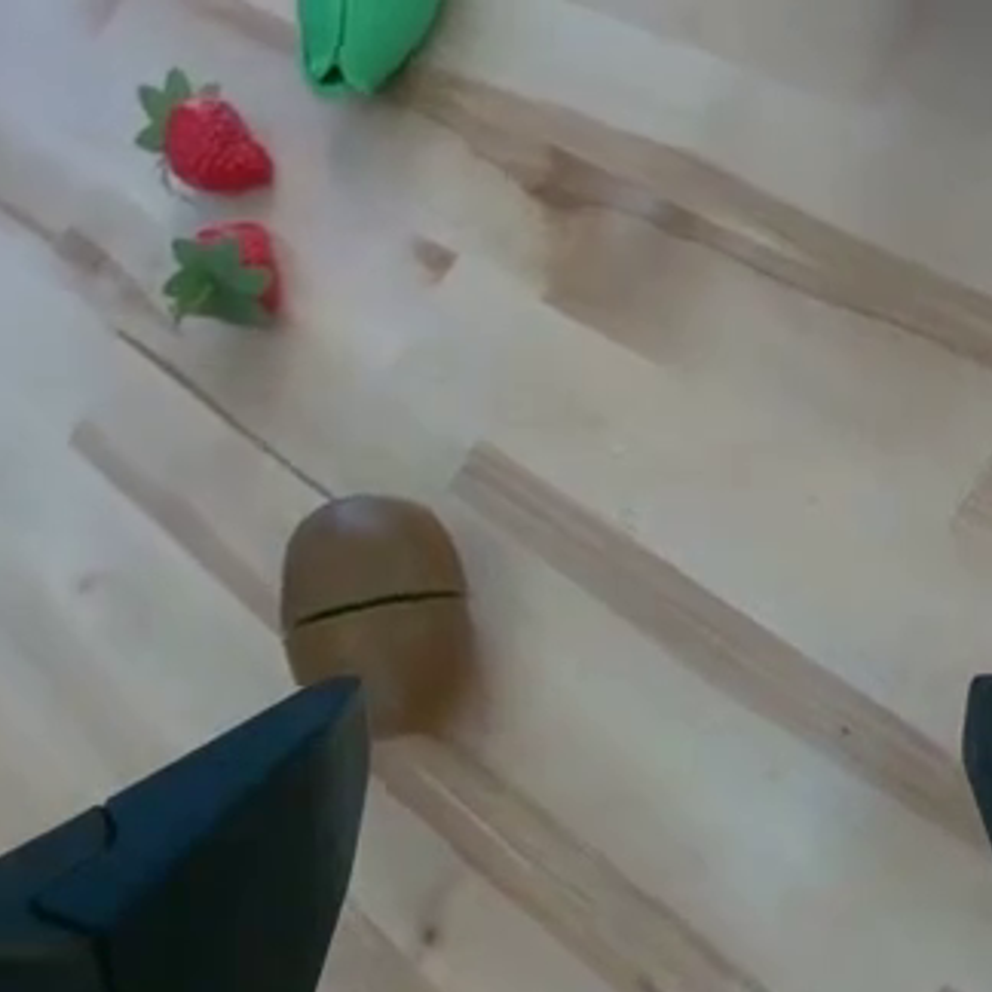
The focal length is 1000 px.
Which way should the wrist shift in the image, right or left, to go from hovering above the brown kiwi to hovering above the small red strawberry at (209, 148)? Left.
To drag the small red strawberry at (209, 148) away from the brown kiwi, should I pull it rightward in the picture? No.
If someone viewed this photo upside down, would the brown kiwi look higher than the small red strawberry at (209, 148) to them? Yes.
